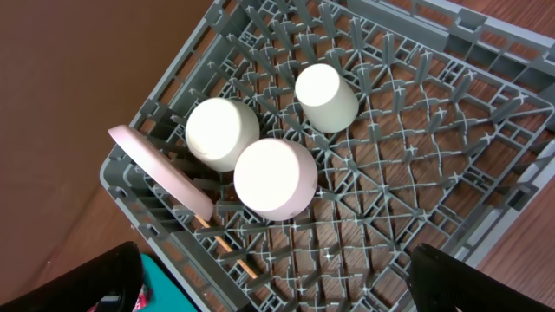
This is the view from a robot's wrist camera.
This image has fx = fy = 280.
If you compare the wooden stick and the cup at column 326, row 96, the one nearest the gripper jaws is the cup.
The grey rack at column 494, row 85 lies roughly 41.6 cm from the fingertips.
